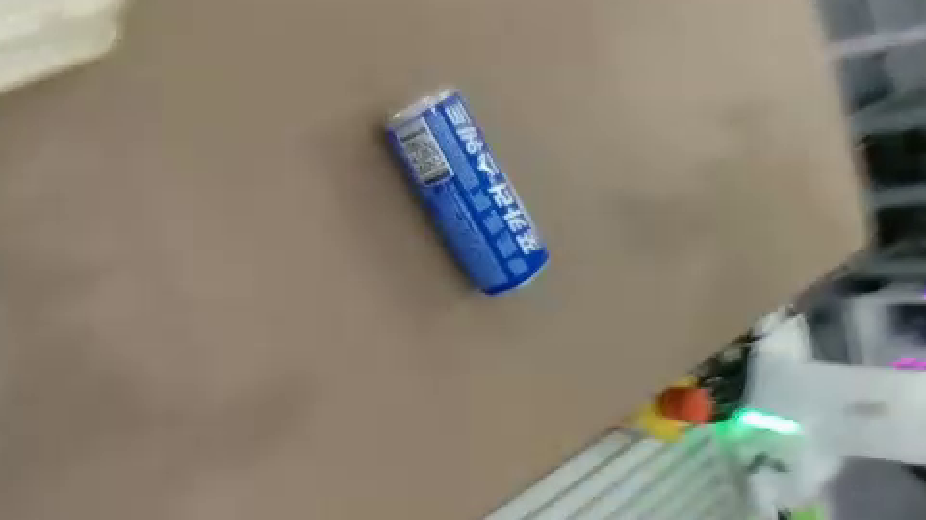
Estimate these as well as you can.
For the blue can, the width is 54 mm.
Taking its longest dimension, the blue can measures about 138 mm.
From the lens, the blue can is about 426 mm away.
